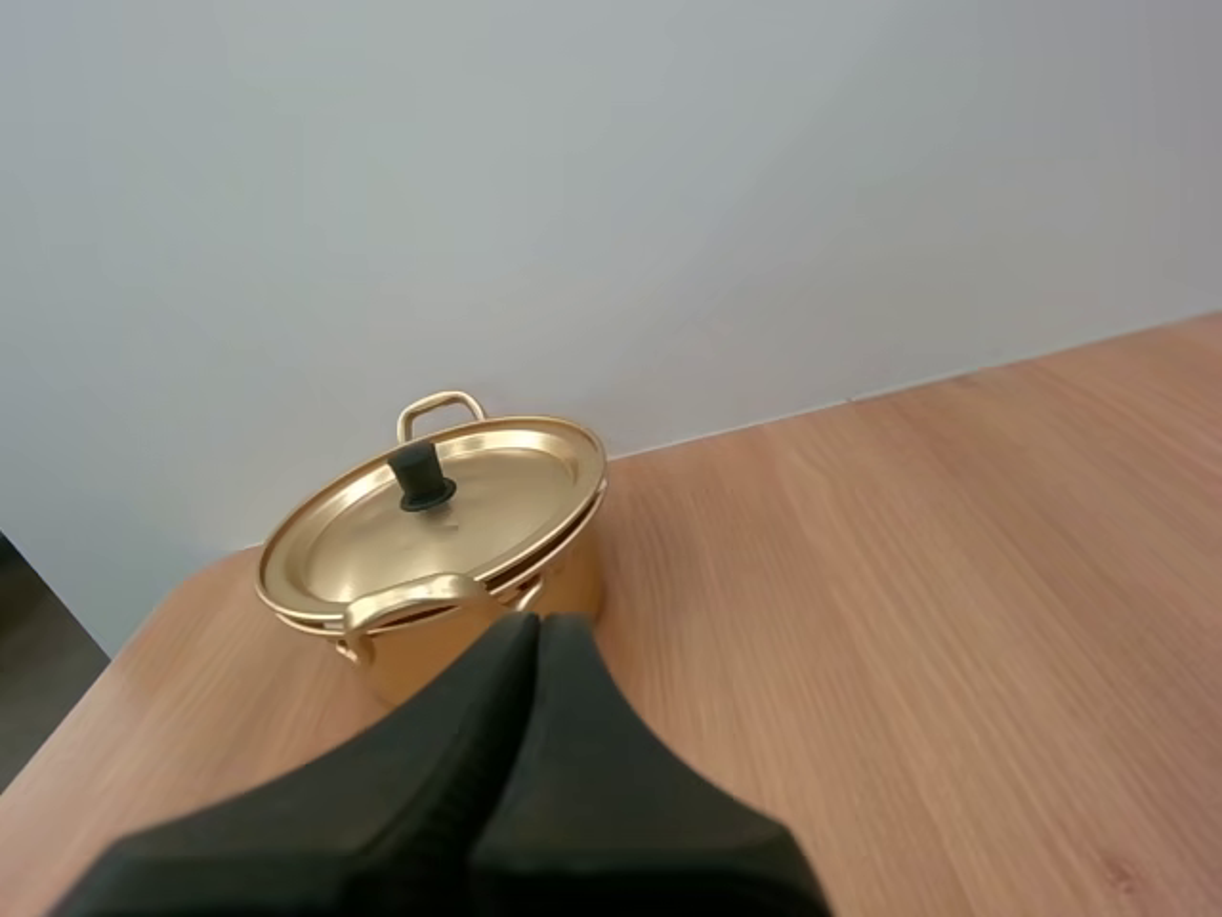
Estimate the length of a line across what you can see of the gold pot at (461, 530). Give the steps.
Actual span ≈ 15.5 cm
Opposite edges: (346, 654), (589, 432)
Span in pixels = √((589 − 346)² + (654 − 432)²) = 329 px
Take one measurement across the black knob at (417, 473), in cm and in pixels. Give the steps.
Actual span ≈ 3.0 cm
Opposite edges: (404, 447), (433, 505)
Span in pixels = √((433 − 404)² + (505 − 447)²) = 65 px
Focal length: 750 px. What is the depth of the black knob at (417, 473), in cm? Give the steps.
Distance from the camera = focal length × actual span ÷ span in pixels = 750 × 3.0 ÷ 65 = 34.6 cm
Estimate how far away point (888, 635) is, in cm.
30.6
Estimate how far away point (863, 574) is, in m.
0.342
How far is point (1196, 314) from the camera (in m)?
0.477
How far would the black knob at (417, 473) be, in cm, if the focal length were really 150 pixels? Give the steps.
Distance from the camera = focal length × actual span ÷ span in pixels = 150 × 3.0 ÷ 65 = 6.9 cm
